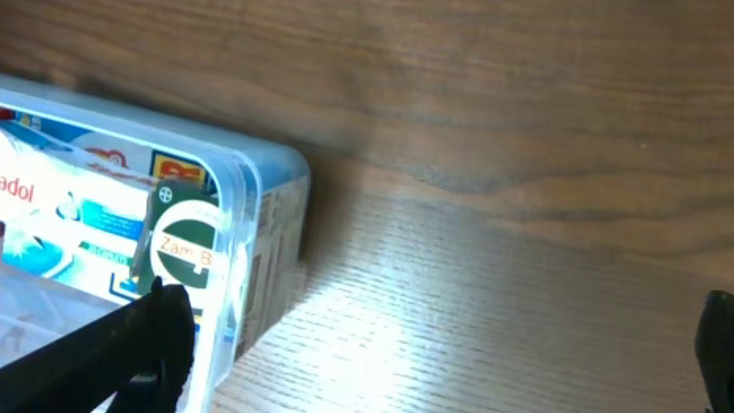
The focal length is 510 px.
Operator: How far must the jaws travel forward to reach the level of the container at column 13, row 311 in meters? Format: JSON
Robot: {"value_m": 0.173}
Operator: Is the container at column 13, row 311 left or right of the gripper, and by how much in meters? Format: JSON Positive means right.
Robot: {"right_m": -0.274}
